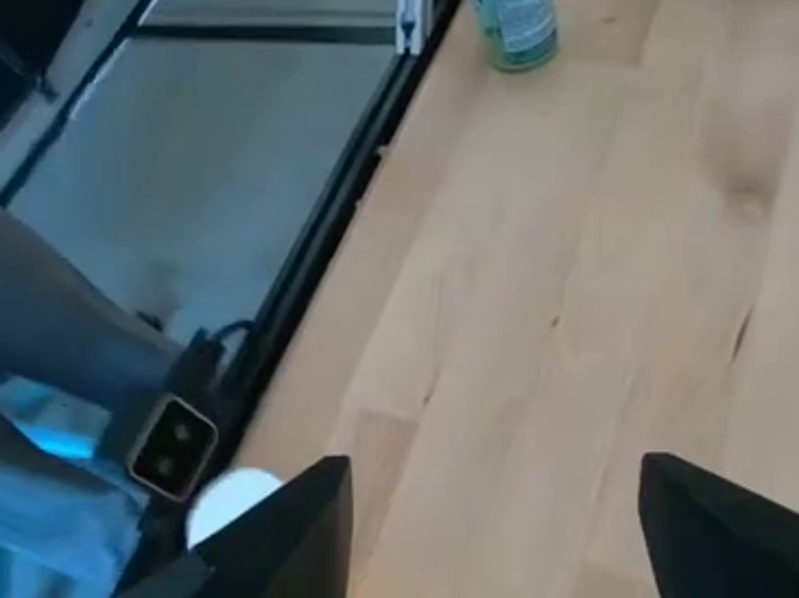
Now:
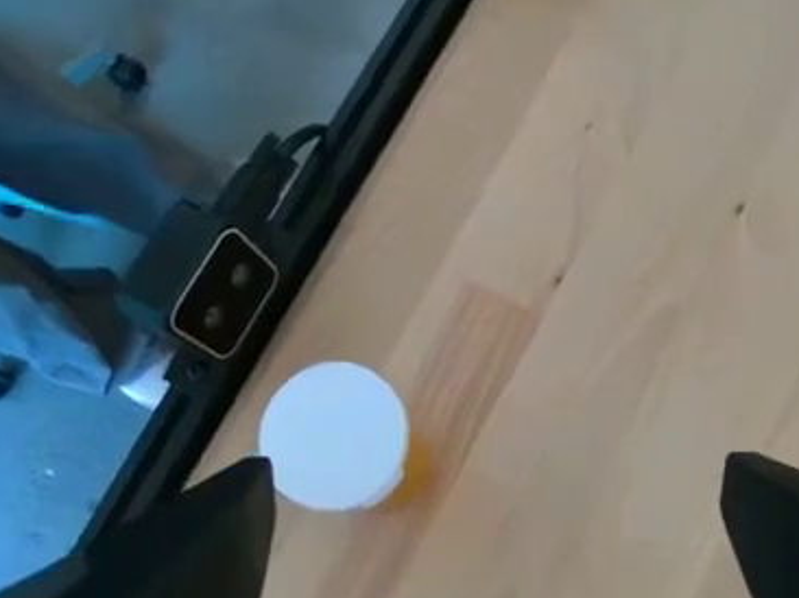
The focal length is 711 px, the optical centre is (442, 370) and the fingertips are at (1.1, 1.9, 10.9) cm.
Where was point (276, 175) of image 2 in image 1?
[210, 357]
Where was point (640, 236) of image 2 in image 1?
[486, 354]
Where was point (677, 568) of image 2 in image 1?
out of view
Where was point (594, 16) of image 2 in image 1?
[439, 207]
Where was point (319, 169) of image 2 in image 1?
[249, 353]
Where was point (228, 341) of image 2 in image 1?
[181, 486]
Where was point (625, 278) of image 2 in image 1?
[478, 386]
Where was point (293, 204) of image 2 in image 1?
[231, 380]
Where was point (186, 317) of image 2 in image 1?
[143, 467]
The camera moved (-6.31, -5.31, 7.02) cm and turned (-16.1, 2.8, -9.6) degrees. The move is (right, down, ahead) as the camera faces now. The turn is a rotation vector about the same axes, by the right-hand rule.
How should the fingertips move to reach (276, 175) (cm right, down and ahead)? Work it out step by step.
Match in image 1: (210, 357)
Lens distortion: small
Corrected for the turn = (210, 357) rotated by (16.1, -2.8, 9.6) degrees = (180, 104)
Parallax in x = 180 − 276 = -96 px
Pixels from centre = 180 − 442 = -262 px
Depth = (focal length × move right − pixels from centre × move ahead) / parallax = (711 × (-6.31) − (-262) × 7.02) / (-96) = (-4486.41 − (-1839.24)) / (-96) = -2647.17 / (-96) = 27.6 cm
Right of the camera = (x − centre x) × depth / focal length = (276 − 442) × 27.6 / 711 = -6.4 cm
Down from the camera = (y − centre y) × depth / focal length = (175 − 370) × 27.6 / 711 = -7.6 cm
From the fingertips = (right, down, depth) − fingertips = (-6.4, -7.6, 27.6) − (1.1, 1.9, 10.9) = (-7.5, -9.5, 16.7) cm
Between the fingers? no
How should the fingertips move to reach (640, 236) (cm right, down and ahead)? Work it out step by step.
Match in image 1: (486, 354)
Lens distortion: small
Corrected for the turn = (486, 354) rotated by (16.1, -2.8, 9.6) degrees = (472, 154)
Parallax in x = 472 − 640 = -168 px
Pixels from centre = 472 − 442 = 30 px
Depth = (focal length × move right − pixels from centre × move ahead) / parallax = (711 × (-6.31) − 30 × 7.02) / (-168) = (-4486.41 − 210.6) / (-168) = -4697.01 / (-168) = 28.0 cm
Right of the camera = (x − centre x) × depth / focal length = (640 − 442) × 28.0 / 711 = 7.8 cm
Down from the camera = (y − centre y) × depth / focal length = (236 − 370) × 28.0 / 711 = -5.3 cm
From the fingertips = (right, down, depth) − fingertips = (7.8, -5.3, 28.0) − (1.1, 1.9, 10.9) = (6.7, -7.2, 17.1) cm
Between the fingers? no
